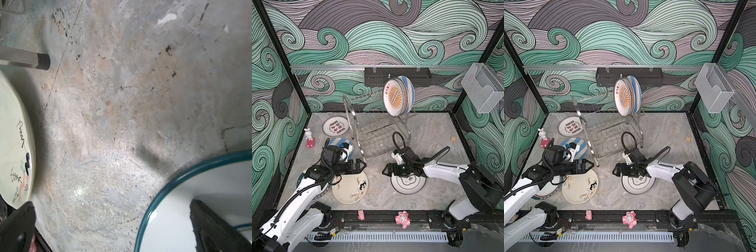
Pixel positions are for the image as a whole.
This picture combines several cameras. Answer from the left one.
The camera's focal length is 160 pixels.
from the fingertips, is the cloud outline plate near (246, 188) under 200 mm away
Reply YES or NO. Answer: YES.
